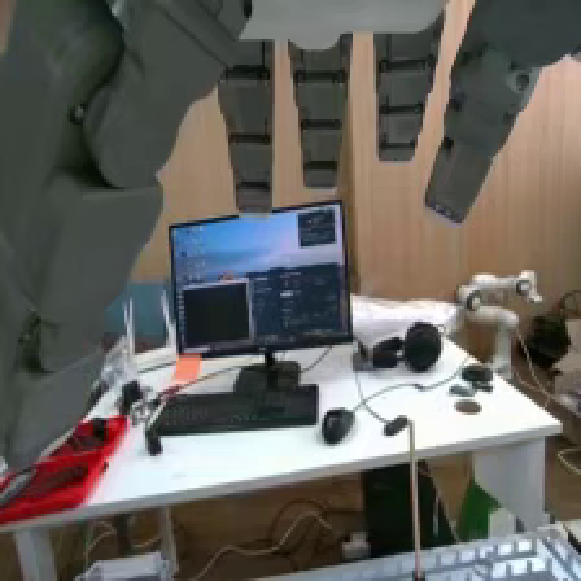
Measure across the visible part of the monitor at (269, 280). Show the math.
True size ≈ 53.4 cm
Edge pixels: (176, 289), (346, 274)
Size in pixels = √((346 − 176)² + (289 − 274)²) = 171 px
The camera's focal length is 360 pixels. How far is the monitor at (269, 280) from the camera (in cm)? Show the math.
Distance = focal length × true size ÷ size in pixels = 360 × 53.4 ÷ 171 = 112.4 cm
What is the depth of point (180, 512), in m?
1.86
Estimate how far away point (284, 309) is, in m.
1.09
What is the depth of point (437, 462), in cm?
194.2
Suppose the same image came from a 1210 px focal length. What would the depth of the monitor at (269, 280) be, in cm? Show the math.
Distance = focal length × true size ÷ size in pixels = 1210 × 53.4 ÷ 171 = 377.9 cm
